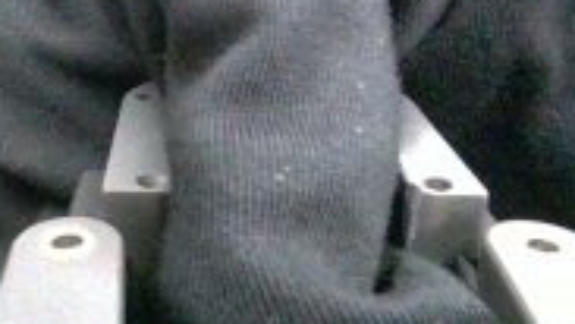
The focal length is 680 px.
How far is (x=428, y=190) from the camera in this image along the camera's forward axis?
86mm

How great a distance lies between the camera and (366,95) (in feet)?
0.26

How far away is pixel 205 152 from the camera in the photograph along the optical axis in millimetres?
73

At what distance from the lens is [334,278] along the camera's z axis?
0.07 metres

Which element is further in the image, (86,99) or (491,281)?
(86,99)

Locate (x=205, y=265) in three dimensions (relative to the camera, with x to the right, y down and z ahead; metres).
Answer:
(-0.008, 0.010, 0.070)

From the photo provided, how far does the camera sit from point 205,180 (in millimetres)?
72

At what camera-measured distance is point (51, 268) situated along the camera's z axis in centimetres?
6.9

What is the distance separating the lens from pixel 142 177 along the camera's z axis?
83 mm

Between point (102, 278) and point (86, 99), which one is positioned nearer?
point (102, 278)

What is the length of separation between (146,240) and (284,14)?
0.03 meters

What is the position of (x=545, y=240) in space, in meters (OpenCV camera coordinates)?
(0.028, 0.008, 0.080)

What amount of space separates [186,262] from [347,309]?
0.02 m

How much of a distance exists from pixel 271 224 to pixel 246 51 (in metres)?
0.02

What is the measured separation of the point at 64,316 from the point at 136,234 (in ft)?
0.06

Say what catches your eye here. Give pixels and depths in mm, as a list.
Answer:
- garment (274, 26): 76 mm

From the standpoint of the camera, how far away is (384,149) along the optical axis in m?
0.08
